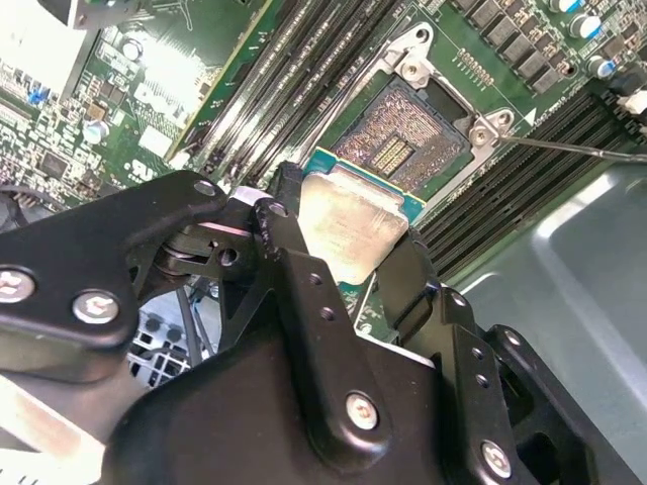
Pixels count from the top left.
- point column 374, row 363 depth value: 8.2 cm.
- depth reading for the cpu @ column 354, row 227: 14.5 cm.
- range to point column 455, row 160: 19.8 cm.
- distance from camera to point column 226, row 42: 17.1 cm.
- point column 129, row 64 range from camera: 17.6 cm.
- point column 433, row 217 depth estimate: 21.9 cm.
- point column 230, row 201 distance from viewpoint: 11.5 cm.
